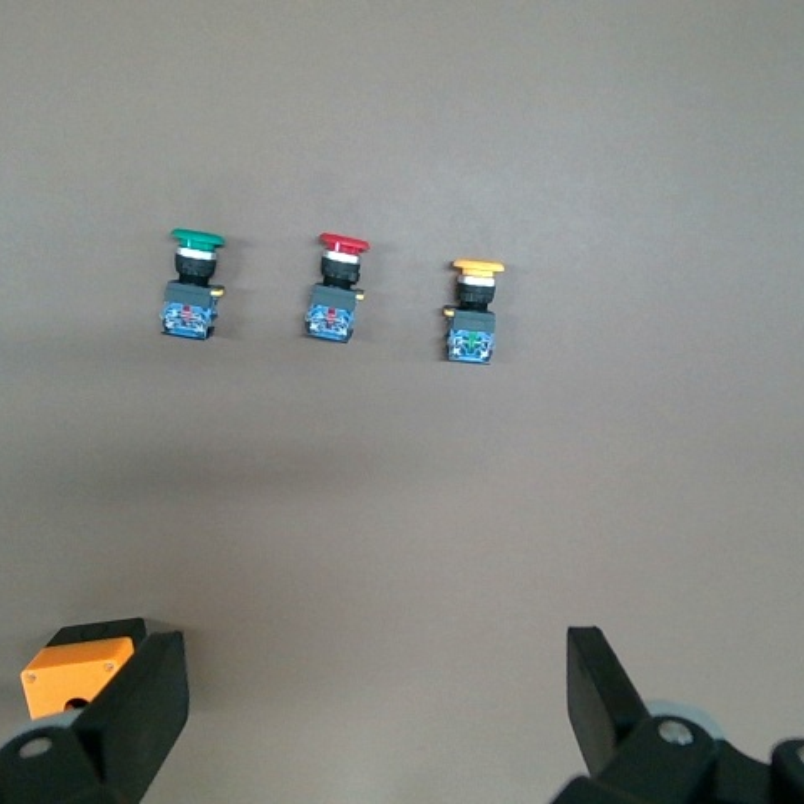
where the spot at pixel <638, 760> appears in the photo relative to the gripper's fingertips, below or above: below
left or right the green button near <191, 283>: left
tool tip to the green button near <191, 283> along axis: 0.33 m
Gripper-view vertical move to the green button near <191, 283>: up
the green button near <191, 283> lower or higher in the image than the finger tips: higher
